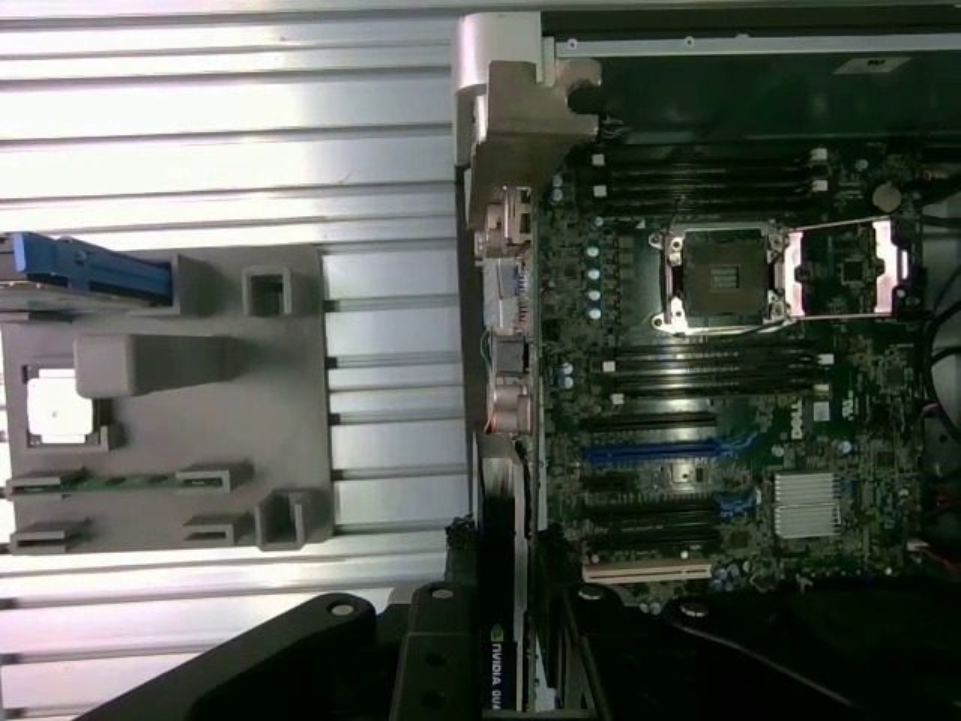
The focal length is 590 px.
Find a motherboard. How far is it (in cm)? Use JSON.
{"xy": [726, 293], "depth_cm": 40.1}
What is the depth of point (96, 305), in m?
0.35
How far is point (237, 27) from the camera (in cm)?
40.5
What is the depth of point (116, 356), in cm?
26.7
